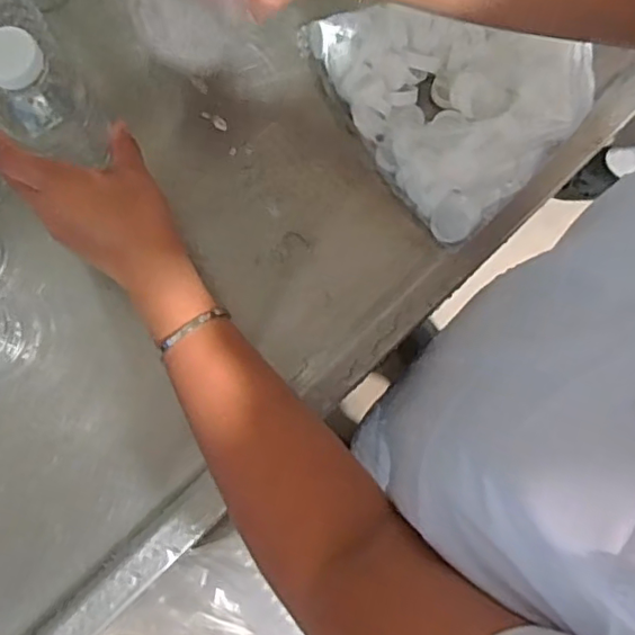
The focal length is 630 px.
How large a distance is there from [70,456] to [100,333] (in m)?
0.097

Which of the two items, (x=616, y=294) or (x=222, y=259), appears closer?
(x=616, y=294)

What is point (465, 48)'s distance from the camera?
511mm

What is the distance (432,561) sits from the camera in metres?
0.314

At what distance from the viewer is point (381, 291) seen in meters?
0.510

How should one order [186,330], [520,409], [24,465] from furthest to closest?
[24,465] → [186,330] → [520,409]

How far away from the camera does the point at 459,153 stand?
0.491 m

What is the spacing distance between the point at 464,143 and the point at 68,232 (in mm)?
302

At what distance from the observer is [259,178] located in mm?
523

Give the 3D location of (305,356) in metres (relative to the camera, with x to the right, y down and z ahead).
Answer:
(-0.011, 0.029, 0.495)

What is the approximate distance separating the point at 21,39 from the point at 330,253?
0.923 feet

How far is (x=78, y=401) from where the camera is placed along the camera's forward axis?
0.486 metres

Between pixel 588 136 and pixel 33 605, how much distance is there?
22.21 inches

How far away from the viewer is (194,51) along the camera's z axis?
12.83 inches

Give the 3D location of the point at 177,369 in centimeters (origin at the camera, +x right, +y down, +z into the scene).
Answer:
(-8.7, 3.1, 37.7)

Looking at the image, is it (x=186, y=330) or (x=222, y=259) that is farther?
(x=222, y=259)

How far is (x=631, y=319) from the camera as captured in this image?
0.810 ft

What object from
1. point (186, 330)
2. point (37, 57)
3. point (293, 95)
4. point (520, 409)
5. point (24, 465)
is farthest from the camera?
point (293, 95)

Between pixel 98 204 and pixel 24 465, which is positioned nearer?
pixel 98 204

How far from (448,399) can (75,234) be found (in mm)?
251

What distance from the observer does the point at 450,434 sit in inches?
11.90

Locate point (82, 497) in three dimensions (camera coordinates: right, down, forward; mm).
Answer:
(-178, 134, 465)

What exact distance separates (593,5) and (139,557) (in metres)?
0.466
